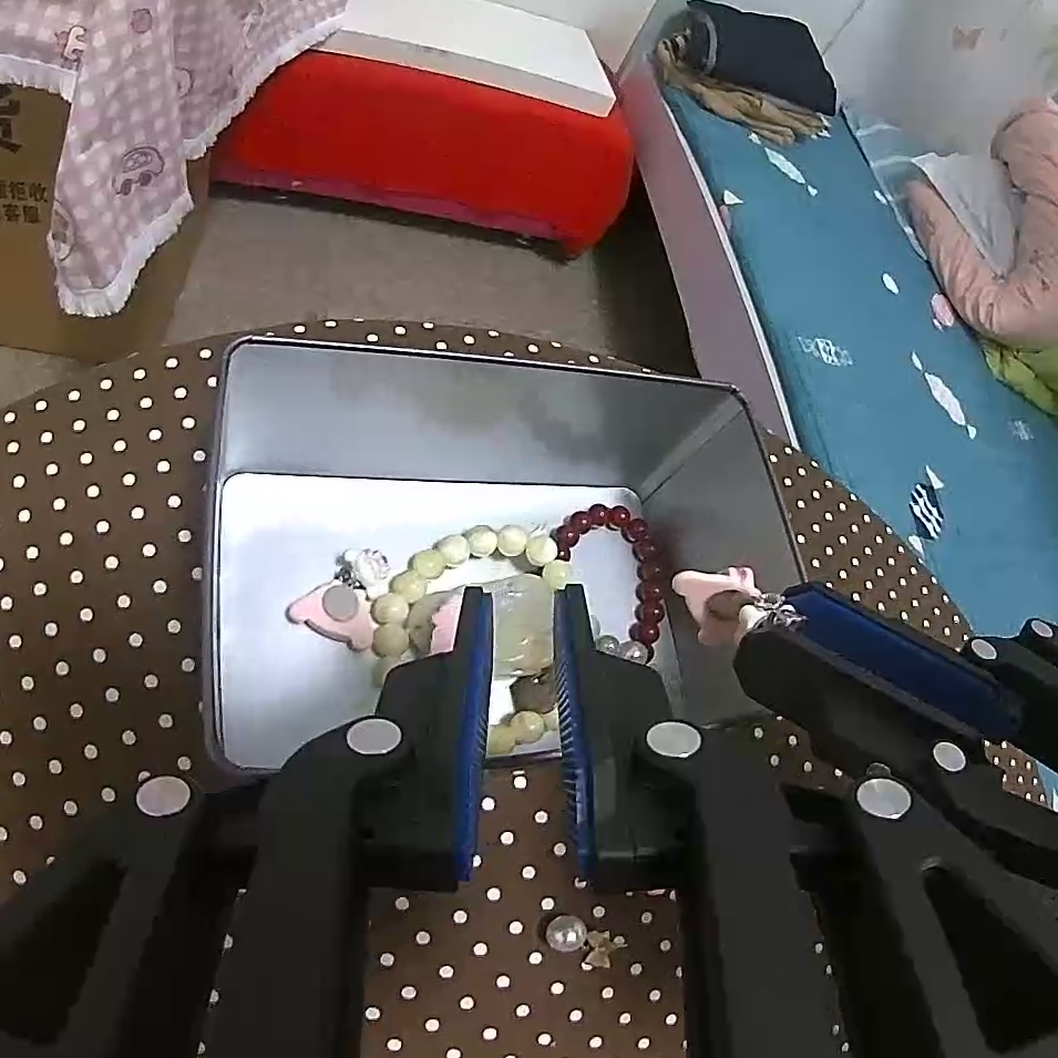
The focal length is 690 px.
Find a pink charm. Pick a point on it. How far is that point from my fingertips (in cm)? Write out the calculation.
Where the fingertips would meet: pixel (526, 615), depth ≈ 13.1 cm
Pink charm: pixel (355, 630), depth ≈ 18.0 cm
Ahead = object depth − fingertip depth = 18.0 − 13.1 = 4.9 cm
Right of the fingertips ≈ -4.7 cm
Down from the fingertips ≈ 1.9 cm
Straight-line distance = √(ahead² + right² + down²) = √(4.9² + (-4.7)² + 1.9²) = 7.1 cm
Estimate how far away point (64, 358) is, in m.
0.905
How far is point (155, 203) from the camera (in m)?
0.609
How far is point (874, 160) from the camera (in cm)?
137.0
